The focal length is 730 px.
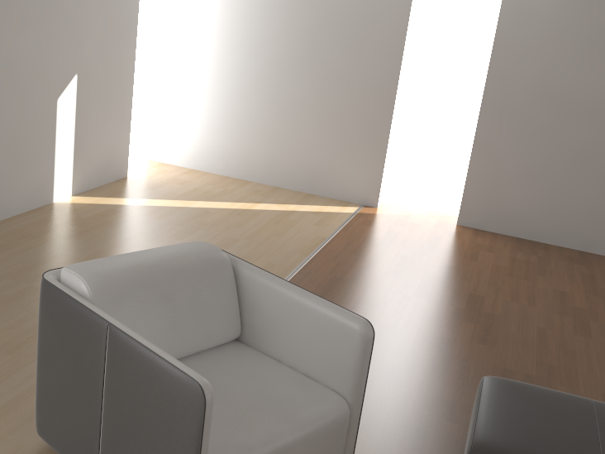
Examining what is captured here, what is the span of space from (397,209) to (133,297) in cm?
431

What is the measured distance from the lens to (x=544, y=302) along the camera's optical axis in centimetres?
480

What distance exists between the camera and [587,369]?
12.8 feet

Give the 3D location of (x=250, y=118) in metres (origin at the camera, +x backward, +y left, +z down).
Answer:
(-6.65, 0.48, -0.99)

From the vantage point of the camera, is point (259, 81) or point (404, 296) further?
point (259, 81)

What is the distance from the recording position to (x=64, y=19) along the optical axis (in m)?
5.06

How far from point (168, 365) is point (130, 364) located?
18 centimetres

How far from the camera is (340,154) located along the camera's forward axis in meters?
6.48

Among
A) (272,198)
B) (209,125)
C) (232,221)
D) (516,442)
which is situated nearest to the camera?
(516,442)

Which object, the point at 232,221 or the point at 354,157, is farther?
the point at 354,157

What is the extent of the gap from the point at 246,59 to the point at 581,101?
284cm

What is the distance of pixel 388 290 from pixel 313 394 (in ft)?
7.08

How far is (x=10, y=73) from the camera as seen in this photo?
183 inches

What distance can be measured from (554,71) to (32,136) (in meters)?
3.97

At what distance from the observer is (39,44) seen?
486 centimetres

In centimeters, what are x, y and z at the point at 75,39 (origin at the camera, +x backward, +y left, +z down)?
(-523, 163, -135)

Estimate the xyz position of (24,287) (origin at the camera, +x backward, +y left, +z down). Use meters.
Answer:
(-3.94, 1.50, 0.32)

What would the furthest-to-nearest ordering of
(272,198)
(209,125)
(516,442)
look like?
(209,125) → (272,198) → (516,442)

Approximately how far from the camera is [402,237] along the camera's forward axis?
18.8 ft

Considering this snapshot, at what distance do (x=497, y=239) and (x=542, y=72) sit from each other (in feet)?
4.54

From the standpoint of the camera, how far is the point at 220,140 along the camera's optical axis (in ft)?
22.3

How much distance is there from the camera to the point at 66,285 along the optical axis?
8.11ft

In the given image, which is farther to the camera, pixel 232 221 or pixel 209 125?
pixel 209 125
